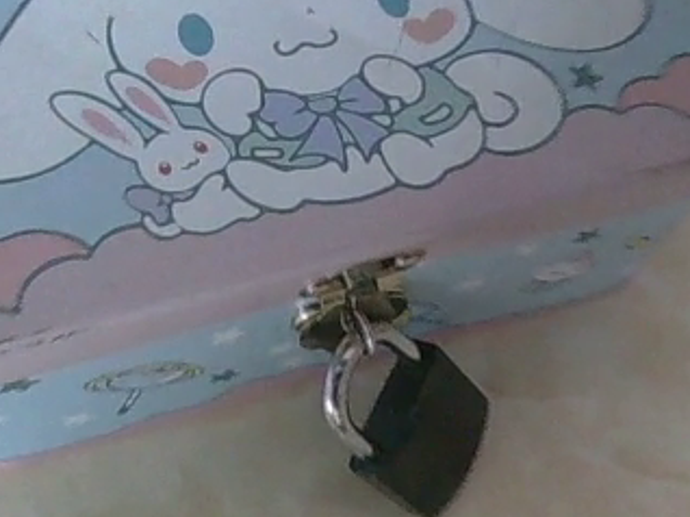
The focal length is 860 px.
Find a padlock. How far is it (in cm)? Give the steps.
Location: (417, 444)
Opposite edges: (371, 483), (431, 345)
Size in the image = sqrt((431 - 371)**2 + (483 - 345)**2) = 150 px
Real size ~ 3.2 cm
Distance from the camera = focal length * real size / size in the image = 860 * 3.2 / 150 = 18.3 cm
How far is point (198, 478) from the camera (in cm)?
19.4
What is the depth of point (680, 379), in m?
0.222
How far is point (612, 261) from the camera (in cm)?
19.7
